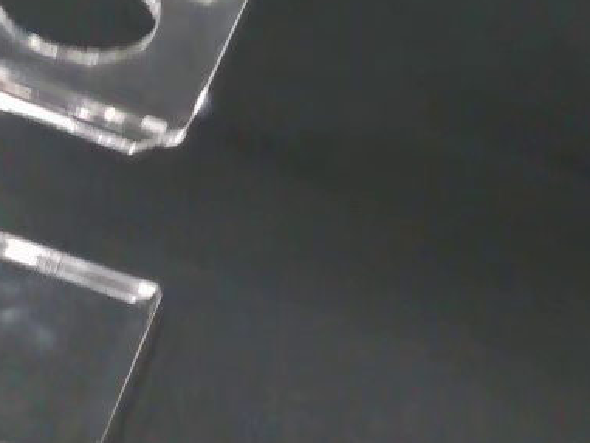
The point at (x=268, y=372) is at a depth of 442 mm.
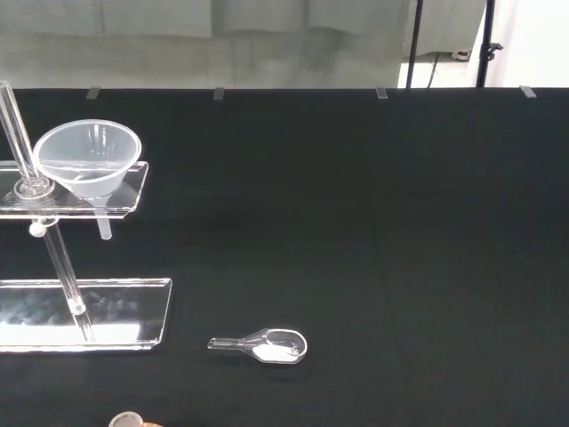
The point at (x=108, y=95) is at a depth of 1013 mm.
